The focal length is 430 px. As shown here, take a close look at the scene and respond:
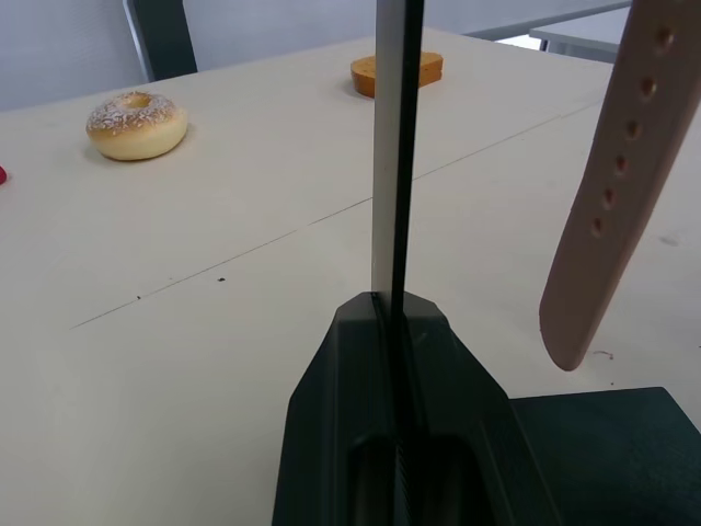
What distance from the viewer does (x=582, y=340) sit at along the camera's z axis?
9.4cm

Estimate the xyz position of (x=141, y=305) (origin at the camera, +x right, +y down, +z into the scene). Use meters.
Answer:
(-0.117, 0.024, 0.242)

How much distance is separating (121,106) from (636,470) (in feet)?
1.45

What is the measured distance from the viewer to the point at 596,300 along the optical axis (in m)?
0.09

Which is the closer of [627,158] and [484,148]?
[627,158]

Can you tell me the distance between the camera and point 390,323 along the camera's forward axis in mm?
75

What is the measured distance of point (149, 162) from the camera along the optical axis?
0.39m

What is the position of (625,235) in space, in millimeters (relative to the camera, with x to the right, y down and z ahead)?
(53, -5, 83)

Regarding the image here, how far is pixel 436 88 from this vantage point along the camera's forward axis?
51.6cm

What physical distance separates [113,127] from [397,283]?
382mm

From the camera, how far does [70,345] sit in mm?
219

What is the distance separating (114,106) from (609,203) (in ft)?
1.39

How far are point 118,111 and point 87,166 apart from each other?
0.06 metres

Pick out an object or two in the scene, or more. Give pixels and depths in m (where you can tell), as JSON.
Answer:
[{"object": "stand", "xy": [400, 164]}, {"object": "holed strap", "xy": [615, 185], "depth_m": 0.088}]

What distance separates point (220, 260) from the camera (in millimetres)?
271

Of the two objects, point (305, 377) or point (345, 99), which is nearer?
point (305, 377)

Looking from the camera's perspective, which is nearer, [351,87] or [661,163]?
[661,163]

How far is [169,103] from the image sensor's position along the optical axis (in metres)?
0.40
